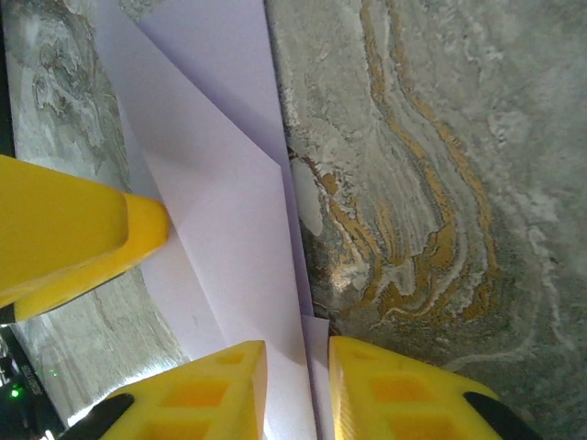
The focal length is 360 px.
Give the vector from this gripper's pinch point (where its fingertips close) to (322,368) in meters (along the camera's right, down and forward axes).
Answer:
(0.007, 0.008, 0.010)

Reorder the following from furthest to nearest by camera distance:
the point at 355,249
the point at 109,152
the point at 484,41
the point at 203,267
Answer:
the point at 109,152 > the point at 203,267 > the point at 355,249 > the point at 484,41

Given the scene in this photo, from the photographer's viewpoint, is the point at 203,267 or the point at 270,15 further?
the point at 203,267

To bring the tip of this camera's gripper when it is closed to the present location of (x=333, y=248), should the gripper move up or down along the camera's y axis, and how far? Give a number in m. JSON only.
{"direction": "up", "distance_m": 0.028}

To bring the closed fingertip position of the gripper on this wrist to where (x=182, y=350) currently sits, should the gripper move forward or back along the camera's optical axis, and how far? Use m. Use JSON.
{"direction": "forward", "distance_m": 0.063}

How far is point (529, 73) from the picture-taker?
6.2 cm

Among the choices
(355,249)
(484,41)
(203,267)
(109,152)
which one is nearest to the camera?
(484,41)

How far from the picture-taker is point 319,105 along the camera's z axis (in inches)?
3.57

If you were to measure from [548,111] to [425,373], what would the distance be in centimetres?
5.3

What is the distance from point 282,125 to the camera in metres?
0.10

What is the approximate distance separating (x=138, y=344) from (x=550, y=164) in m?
0.19

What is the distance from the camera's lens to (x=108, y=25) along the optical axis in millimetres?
150

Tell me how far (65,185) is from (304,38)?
0.07 metres

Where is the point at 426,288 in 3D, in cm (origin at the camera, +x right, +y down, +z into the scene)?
(3.0, 1.5, 8.0)

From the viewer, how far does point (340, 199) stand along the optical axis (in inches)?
3.58

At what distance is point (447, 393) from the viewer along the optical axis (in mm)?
63

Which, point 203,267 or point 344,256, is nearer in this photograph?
point 344,256

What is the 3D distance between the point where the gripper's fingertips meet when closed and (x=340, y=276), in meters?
0.02

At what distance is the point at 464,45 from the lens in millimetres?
68

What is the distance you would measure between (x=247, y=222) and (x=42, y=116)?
0.20m

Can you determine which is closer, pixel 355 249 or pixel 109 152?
pixel 355 249

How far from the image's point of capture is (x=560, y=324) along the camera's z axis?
2.54 inches

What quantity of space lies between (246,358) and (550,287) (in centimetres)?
6.2

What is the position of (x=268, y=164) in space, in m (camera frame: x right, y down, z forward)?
(-0.007, -0.016, 0.101)

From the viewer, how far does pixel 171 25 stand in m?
0.12

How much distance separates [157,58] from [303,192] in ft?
0.26

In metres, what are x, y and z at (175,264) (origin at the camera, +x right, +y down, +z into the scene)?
(-0.049, 0.018, 0.146)
